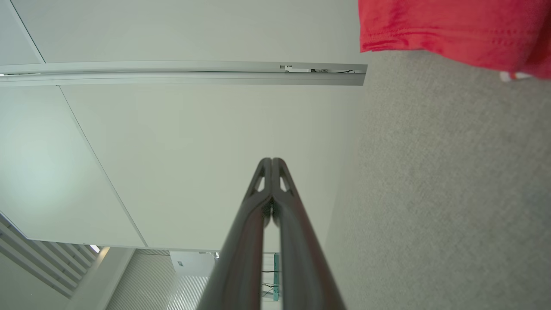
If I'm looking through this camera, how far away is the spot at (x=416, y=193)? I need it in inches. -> 7.8
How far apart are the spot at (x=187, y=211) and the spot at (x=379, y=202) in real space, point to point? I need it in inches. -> 39.0
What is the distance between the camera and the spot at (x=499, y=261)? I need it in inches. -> 4.7
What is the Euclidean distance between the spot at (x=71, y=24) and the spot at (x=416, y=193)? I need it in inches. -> 36.7
